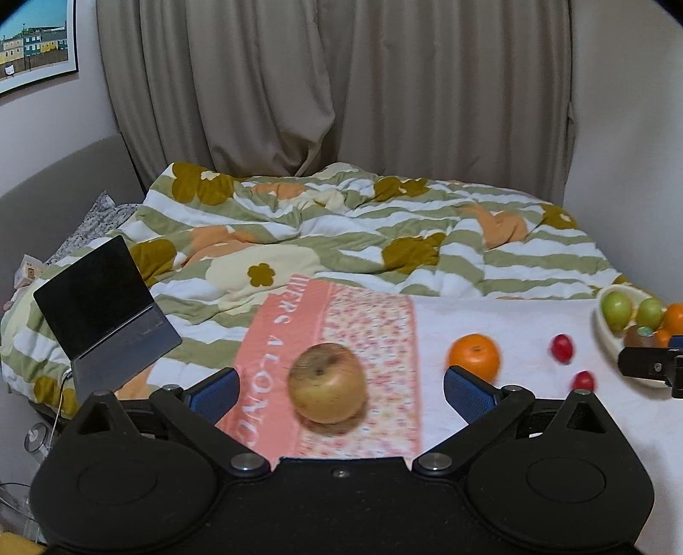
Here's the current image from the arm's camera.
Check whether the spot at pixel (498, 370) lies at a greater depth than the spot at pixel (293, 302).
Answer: no
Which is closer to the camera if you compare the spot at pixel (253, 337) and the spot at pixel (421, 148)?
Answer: spot at pixel (253, 337)
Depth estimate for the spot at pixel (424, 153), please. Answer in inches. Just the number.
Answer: 53
